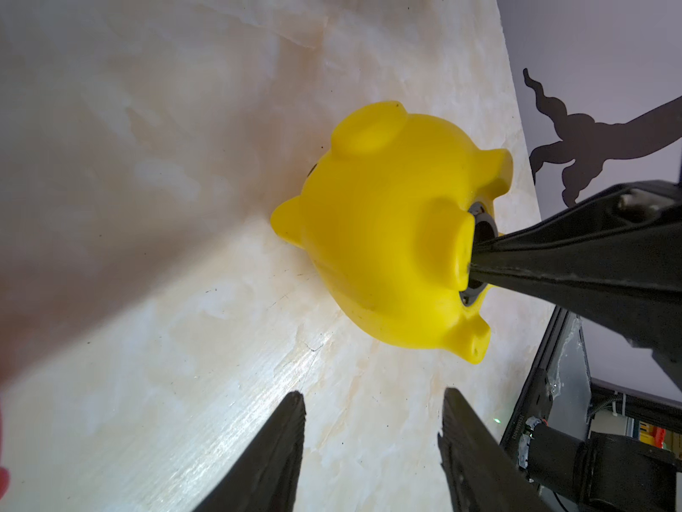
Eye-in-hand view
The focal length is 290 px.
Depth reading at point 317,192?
12.0 cm

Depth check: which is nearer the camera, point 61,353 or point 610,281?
Point 610,281

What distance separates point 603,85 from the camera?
36.4 cm

